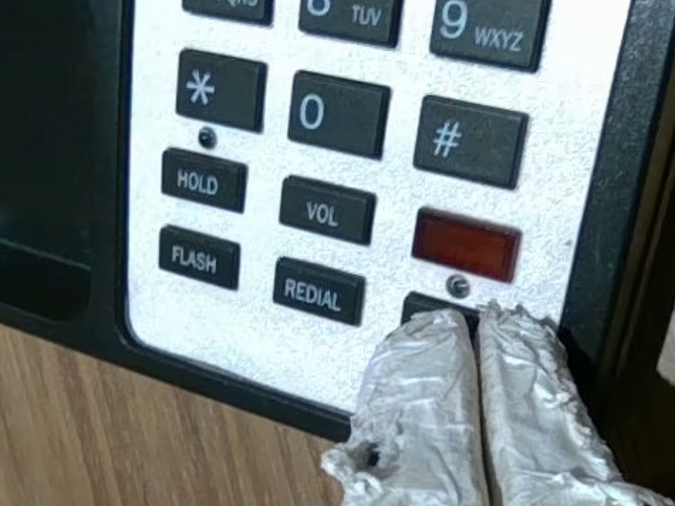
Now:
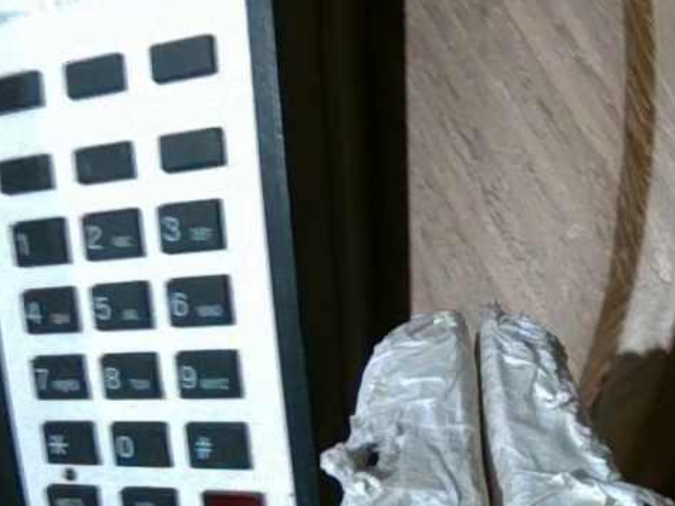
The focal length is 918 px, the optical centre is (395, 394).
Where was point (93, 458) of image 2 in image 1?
[251, 120]
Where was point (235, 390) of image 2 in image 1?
[528, 57]
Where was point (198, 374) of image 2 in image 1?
[472, 17]
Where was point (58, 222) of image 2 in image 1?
out of view
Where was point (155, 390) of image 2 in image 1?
[388, 30]
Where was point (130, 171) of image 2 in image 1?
out of view
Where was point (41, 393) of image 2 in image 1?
[192, 0]
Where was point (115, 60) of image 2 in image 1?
out of view
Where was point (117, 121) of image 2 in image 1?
out of view
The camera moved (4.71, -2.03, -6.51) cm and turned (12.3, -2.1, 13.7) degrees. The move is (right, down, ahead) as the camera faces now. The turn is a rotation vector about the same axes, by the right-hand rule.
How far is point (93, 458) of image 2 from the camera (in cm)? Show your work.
Same point in image 1: (251, 120)
Lens distortion: small
Corrected for the turn = (251, 120) rotated by (-12.3, 2.1, -13.7) degrees = (254, 360)
Parallax in x = 254 - 93 = 161 px
Pixels from centre = 254 - 395 = -141 px
Depth = (focal length * move right - pixels from centre * move ahead) / parallax = (918 * 4.71 - (-141) * (-6.51)) / 161 = (4323.78 - 917.91) / 161 = 3405.87 / 161 = 21.2 cm
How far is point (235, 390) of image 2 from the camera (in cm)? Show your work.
Same point in image 1: (528, 57)
Lens distortion: small
Corrected for the turn = (528, 57) rotated by (-12.3, 2.1, -13.7) degrees = (497, 240)
Parallax in x = 497 - 235 = 262 px
Pixels from centre = 497 - 395 = 102 px
Depth = (focal length * move right - pixels from centre * move ahead) / parallax = (918 * 4.71 - 102 * (-6.51)) / 262 = (4323.78 - (-664.02)) / 262 = 4987.8 / 262 = 19.0 cm
